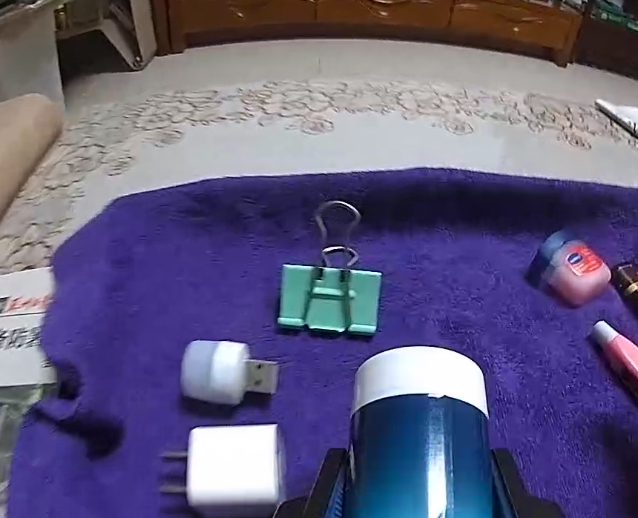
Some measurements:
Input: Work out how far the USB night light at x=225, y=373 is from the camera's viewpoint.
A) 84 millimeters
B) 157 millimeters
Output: B)
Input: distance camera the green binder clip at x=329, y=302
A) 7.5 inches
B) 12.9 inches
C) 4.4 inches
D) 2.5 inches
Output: A)
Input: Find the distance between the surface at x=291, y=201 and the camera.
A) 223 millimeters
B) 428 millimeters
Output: A)
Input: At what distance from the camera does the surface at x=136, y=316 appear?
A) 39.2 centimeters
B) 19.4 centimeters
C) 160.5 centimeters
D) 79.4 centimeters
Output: B)
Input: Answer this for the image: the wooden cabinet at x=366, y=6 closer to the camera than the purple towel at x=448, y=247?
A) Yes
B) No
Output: B)
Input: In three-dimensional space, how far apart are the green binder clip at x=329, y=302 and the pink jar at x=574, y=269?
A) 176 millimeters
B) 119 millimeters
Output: B)
